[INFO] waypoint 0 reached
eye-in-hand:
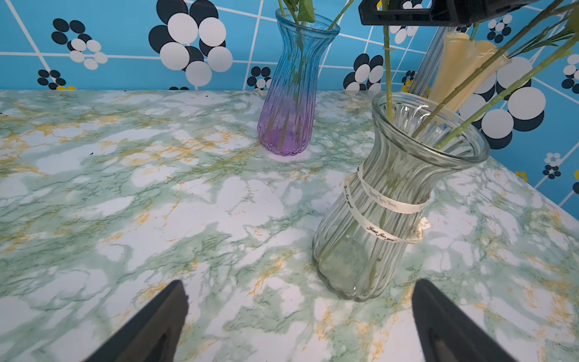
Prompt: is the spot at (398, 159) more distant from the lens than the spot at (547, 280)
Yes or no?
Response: no

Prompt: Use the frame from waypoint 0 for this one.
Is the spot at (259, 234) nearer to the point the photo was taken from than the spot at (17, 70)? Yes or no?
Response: yes

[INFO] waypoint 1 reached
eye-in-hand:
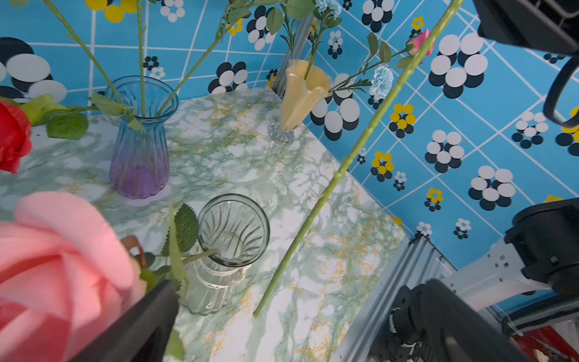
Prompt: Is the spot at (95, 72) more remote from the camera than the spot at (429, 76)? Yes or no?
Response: no

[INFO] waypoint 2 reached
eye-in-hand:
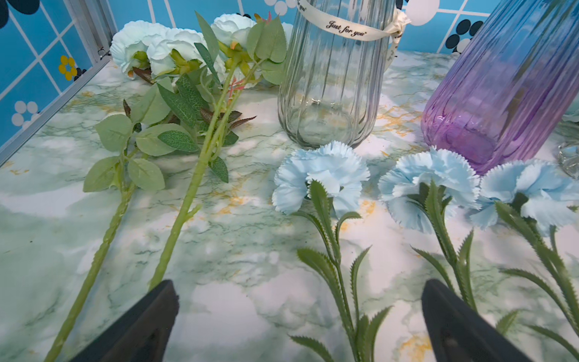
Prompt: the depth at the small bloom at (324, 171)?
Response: about 178 millimeters

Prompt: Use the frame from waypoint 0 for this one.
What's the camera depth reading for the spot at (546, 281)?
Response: about 411 millimeters

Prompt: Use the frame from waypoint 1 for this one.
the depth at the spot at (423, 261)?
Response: about 789 millimeters

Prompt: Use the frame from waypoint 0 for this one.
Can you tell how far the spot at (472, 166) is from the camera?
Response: about 187 millimeters

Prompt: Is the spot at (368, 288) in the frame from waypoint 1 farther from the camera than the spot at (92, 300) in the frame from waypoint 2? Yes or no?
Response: yes

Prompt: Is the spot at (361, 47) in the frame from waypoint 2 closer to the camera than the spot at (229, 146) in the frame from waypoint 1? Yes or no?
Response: yes

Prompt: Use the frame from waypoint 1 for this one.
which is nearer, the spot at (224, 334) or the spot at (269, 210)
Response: the spot at (224, 334)

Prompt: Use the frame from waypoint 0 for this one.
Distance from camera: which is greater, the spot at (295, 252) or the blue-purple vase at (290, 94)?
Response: the blue-purple vase at (290, 94)

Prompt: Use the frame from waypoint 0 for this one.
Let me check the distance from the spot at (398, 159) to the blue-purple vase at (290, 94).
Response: about 255 millimeters

